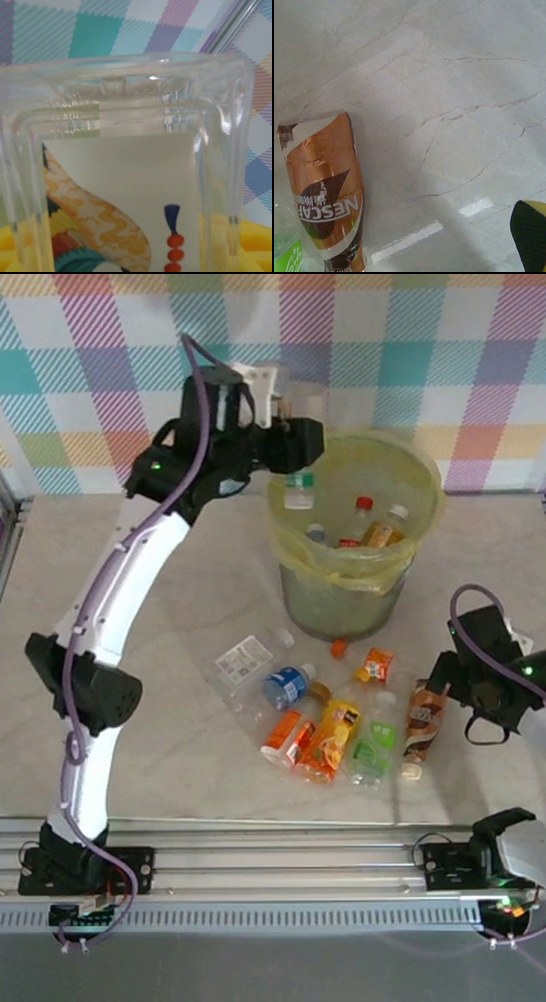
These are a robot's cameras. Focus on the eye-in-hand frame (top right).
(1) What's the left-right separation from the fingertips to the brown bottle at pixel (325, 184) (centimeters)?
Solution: 4.4 centimeters to the left
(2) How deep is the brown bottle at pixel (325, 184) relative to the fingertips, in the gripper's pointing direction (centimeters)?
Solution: 6.9 centimeters
